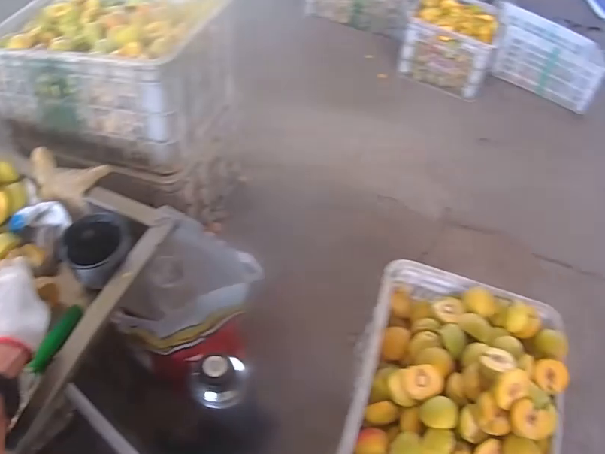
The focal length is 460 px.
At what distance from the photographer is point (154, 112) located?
2.701 feet

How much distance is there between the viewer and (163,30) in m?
0.868

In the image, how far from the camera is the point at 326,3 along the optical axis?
2.016 m

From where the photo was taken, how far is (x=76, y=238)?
574 millimetres

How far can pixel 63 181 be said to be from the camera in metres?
0.657

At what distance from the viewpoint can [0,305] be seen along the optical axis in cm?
42.9

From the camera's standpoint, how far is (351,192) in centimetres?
148.0

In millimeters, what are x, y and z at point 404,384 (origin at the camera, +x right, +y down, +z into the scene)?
(157, 238, 666)

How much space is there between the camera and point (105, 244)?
57.3 cm

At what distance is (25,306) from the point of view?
0.448 m
